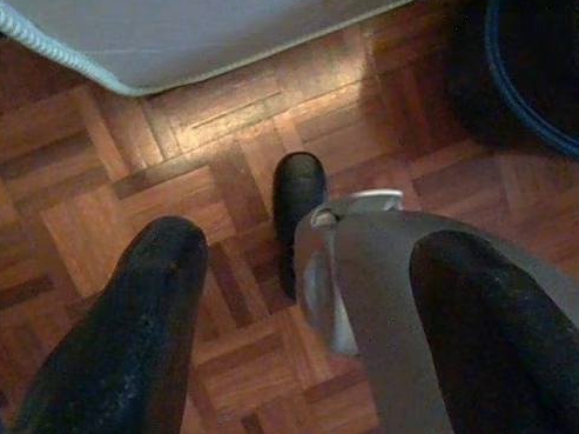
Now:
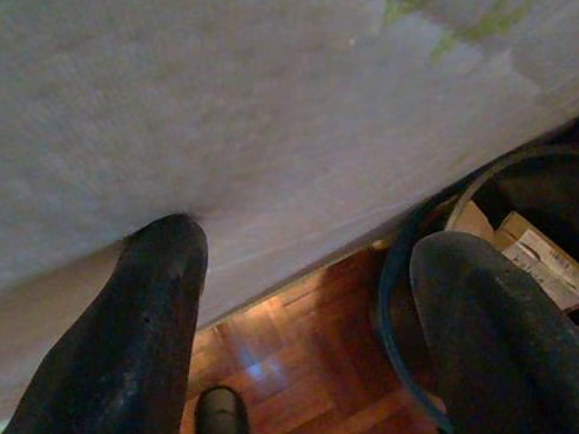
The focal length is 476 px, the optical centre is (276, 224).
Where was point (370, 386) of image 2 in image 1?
[456, 120]
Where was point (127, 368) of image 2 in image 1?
on the gripper
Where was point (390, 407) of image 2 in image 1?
[472, 144]
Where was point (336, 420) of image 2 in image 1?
[416, 150]
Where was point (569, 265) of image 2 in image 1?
out of view
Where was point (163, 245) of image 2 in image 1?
on the gripper
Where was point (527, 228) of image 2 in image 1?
out of view
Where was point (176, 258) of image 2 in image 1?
on the gripper
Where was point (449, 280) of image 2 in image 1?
on the gripper
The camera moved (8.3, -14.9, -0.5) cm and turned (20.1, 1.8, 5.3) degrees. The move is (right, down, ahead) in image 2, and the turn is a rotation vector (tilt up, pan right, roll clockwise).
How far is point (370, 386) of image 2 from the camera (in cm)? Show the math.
In image 1: (456, 120)
Lens distortion: small
Corrected for the turn = (456, 120) rotated by (-20.1, -1.8, -5.3) degrees = (433, 274)
Shift in y = 274 - 386 = -112 px
Pixels from centre = 274 - 224 = 50 px
Depth = (focal length · move down - pixels from centre · move ahead) / shift = (476 · (-14.9) - 50 · (-0.5)) / (-112) = (-7092.4 - (-25)) / (-112) = -7067.4 / (-112) = 63.1 cm
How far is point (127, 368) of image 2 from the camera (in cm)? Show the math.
In image 1: it moves with the camera, so can't triangulate
Estimated depth ≈ 6.1 cm
